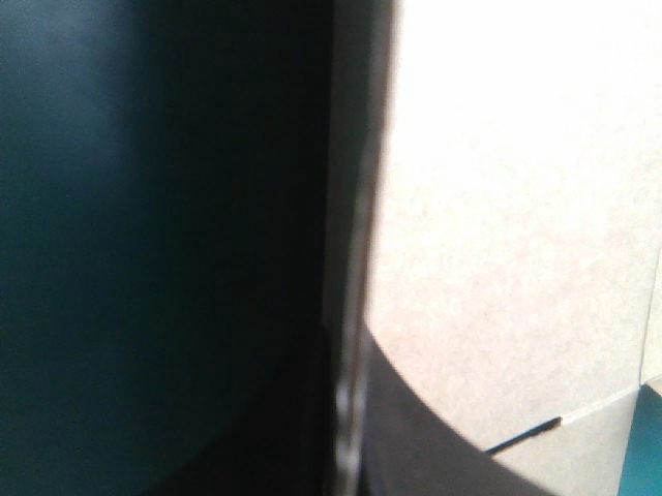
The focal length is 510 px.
Given 7 inches, is the spot at (441, 427) nearer the camera than that?

Yes.

Depth to the spot at (430, 430), please. (in inches)

2.9 inches from the camera.

Give me the depth of the spot at (227, 446). (in inches)

Looks like 2.7 inches.

Along the viewing direction, how far away is the spot at (478, 469)? (in inches)

It's roughly 2.4 inches from the lens.

Estimate the real-world distance between the spot at (478, 469) and the spot at (227, 446). (in inches)

Close to 1.3 inches.

From the viewpoint of this shot, is the spot at (388, 419) under 1 inch away?

No.

Where along the depth axis is the spot at (216, 460), counting from the camera? (in inches)

The depth is 2.6 inches.

The spot at (397, 396) is less than 1 inch from camera, true?

No.

